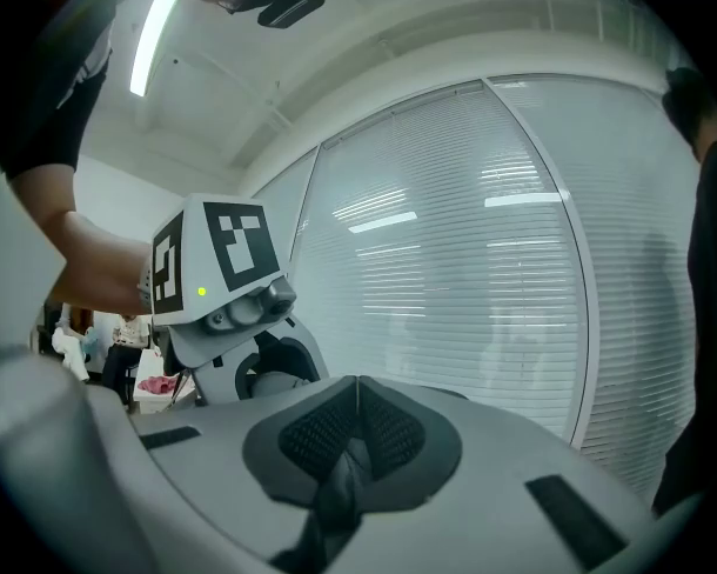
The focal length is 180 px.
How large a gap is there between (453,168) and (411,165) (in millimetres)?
170

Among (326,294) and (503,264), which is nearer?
(503,264)

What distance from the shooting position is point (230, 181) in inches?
88.91

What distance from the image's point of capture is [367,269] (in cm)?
61.7

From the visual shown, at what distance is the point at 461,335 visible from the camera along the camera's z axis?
1.362ft

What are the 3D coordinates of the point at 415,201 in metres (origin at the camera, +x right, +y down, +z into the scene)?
(0.199, -0.297, 0.570)

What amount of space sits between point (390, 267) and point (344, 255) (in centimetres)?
20.6

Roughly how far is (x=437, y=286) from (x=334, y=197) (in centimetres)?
65.5

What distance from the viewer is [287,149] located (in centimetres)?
143.9

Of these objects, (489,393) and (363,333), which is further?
(363,333)

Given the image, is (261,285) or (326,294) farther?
(326,294)

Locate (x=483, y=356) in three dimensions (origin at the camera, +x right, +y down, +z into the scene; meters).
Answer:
(0.310, 0.173, 0.372)

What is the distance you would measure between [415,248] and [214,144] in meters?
3.423

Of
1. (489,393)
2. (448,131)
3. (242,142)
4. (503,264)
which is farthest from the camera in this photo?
(242,142)

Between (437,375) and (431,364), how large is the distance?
0.115 feet

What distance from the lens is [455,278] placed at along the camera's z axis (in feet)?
1.488

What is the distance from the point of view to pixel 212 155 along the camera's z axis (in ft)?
6.451

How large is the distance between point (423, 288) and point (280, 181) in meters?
1.439

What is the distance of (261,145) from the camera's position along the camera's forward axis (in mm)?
2060

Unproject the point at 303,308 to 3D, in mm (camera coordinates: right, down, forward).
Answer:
(-239, 95, 753)

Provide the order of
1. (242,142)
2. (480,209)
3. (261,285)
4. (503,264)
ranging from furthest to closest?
(242,142)
(480,209)
(503,264)
(261,285)

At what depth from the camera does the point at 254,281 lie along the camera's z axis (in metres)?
0.110

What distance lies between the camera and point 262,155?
1.997 meters
